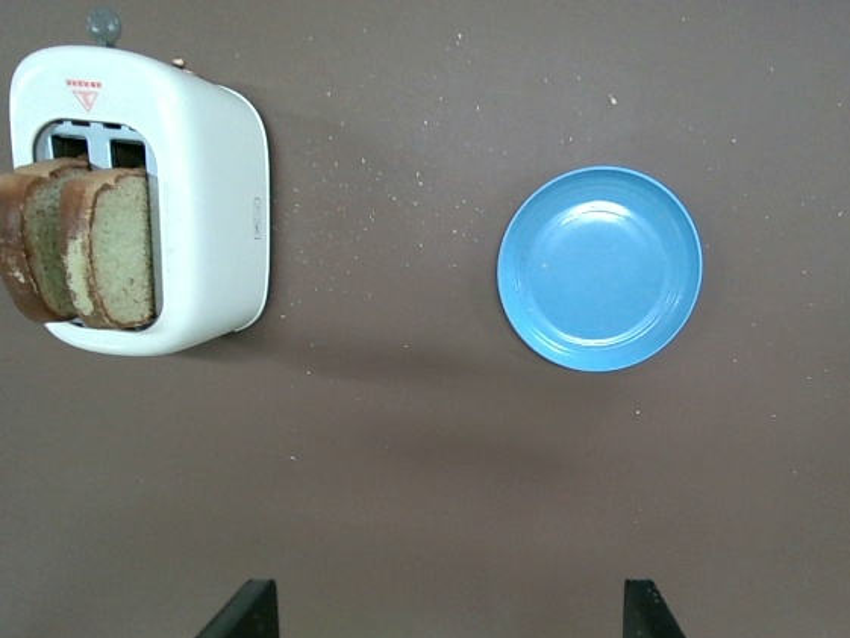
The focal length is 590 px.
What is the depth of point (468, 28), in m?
0.538
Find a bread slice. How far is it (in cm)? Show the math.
Location: (106, 246)
Edges: (103, 170), (111, 328)
Size in pixels = √((111 - 103)² + (328 - 170)²) = 158 px
Real size ≈ 10.4 cm
Depth = focal length · real size / size in pixels = 590 · 10.4 / 158 = 38.8 cm
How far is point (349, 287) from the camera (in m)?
0.601
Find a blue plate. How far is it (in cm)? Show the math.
Location: (600, 264)
Edges: (600, 167), (600, 370)
Size in pixels = 370 - 167 = 203 px
Real size ≈ 19.6 cm
Depth = focal length · real size / size in pixels = 590 · 19.6 / 203 = 57.0 cm
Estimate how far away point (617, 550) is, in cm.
67.2
